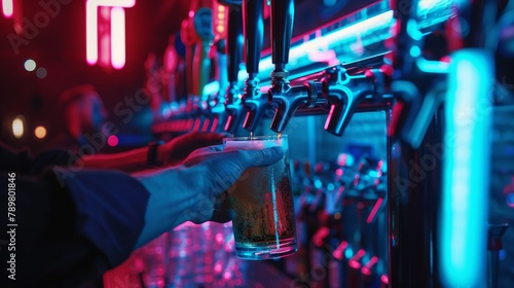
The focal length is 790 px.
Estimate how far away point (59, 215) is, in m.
0.814
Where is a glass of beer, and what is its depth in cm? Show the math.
Position in the image: (262, 204)
Edges: (259, 136), (266, 258)
Apparent span = √((266 - 259)² + (258 - 136)²) = 122 px
Physical span ≈ 15.5 cm
Distance from the camera = focal length · physical span / apparent span = 790 · 15.5 / 122 = 100.4 cm
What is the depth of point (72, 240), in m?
0.805
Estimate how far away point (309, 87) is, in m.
0.946
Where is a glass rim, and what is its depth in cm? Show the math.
Position in the image: (255, 138)
Edges: (223, 139), (287, 136)
Apparent span = √((287 - 223)² + (139 - 136)²) = 64 px
Physical span ≈ 8.2 cm
Distance from the camera = focal length · physical span / apparent span = 790 · 8.2 / 64 = 101.2 cm
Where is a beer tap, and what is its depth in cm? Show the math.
Position in the image: (347, 95)
Edges: (324, 128), (370, 69)
Apparent span = √((370 - 324)² + (128 - 69)²) = 75 px
Physical span ≈ 8.5 cm
Distance from the camera = focal length · physical span / apparent span = 790 · 8.5 / 75 = 89.5 cm
